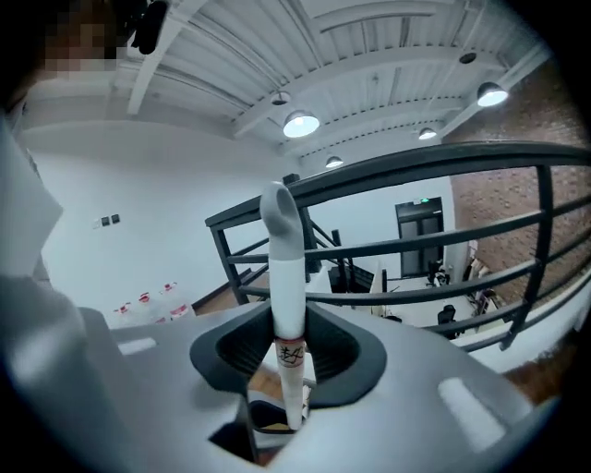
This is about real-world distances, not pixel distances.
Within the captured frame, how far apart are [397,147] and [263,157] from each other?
4840mm

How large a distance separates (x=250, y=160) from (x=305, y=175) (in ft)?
10.81

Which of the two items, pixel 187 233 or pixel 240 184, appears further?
pixel 240 184

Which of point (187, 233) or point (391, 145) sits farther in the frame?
point (391, 145)

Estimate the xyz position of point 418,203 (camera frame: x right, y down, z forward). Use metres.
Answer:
(4.835, -1.146, 4.189)

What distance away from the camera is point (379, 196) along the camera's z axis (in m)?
4.71

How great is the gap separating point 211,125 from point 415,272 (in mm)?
8185

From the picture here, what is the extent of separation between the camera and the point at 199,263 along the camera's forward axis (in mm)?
1709

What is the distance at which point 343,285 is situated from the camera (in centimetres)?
320.3

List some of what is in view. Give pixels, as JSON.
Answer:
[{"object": "handle", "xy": [285, 268]}]

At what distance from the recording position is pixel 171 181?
1436 millimetres

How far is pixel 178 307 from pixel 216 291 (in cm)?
67.0

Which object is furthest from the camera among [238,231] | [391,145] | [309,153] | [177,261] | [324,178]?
[309,153]

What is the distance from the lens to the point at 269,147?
138.68 inches

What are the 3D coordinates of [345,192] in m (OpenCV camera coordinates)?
(0.143, -0.110, 0.352)

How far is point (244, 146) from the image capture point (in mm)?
2681

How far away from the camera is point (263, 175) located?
3.18 m

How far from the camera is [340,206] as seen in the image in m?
5.43
